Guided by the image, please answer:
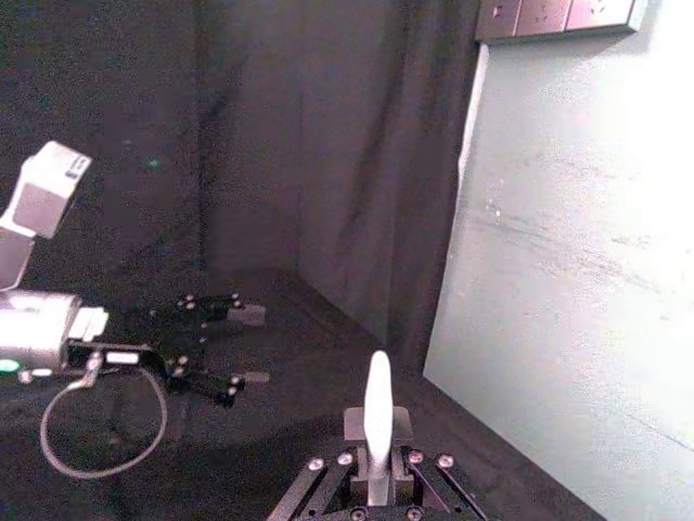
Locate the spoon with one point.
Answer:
(376,407)

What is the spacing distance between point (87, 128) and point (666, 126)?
830mm

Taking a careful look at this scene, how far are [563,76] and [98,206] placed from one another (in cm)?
77.9

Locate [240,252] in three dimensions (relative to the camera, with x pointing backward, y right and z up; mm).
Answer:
(-838, -208, 18)

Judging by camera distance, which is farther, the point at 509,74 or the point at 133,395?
the point at 509,74

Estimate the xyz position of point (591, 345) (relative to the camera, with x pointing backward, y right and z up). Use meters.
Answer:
(-0.673, 0.389, -0.134)

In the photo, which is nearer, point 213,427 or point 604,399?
point 213,427

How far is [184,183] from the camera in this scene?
73.6cm

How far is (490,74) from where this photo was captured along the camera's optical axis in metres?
0.788

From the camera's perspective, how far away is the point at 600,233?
652mm

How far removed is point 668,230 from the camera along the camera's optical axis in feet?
1.899

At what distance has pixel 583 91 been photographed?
65.5cm

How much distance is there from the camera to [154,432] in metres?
0.403

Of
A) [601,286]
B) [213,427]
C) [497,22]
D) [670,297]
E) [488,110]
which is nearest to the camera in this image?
[213,427]

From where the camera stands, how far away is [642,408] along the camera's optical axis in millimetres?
620

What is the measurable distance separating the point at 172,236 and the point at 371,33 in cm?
50.2

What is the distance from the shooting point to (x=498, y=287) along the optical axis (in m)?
0.812

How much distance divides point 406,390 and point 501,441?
0.122 m
